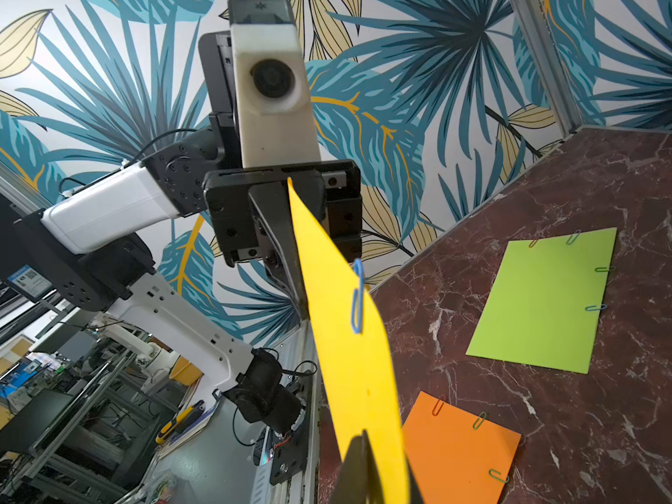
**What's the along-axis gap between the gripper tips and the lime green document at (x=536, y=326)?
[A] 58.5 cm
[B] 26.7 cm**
[B]

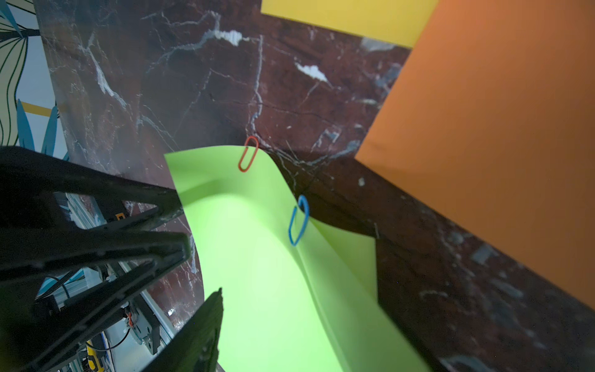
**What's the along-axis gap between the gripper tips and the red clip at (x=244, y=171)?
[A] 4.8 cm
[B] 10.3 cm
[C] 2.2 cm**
[A]

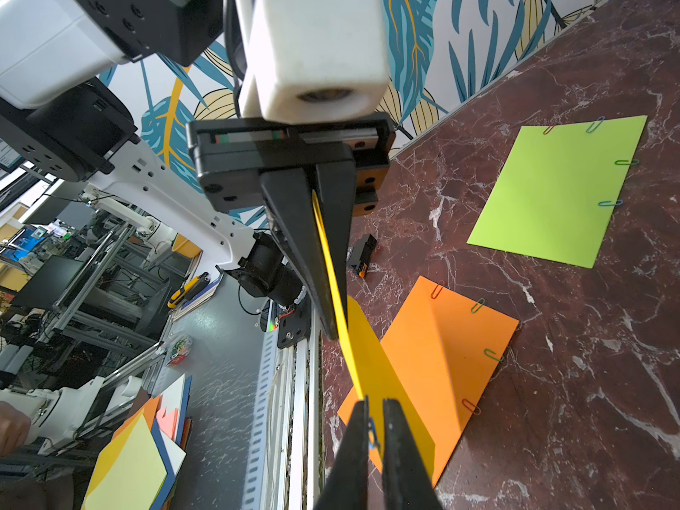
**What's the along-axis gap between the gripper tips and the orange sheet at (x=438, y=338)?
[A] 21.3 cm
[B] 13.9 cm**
[A]

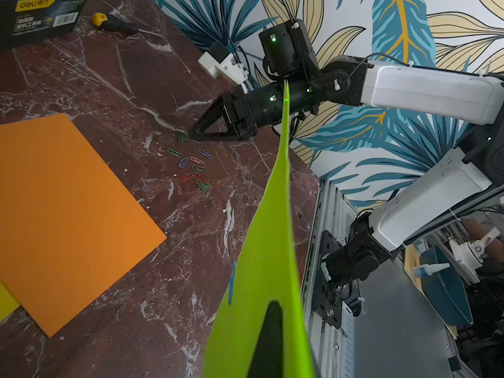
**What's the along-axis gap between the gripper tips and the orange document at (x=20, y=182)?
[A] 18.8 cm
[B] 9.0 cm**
[A]

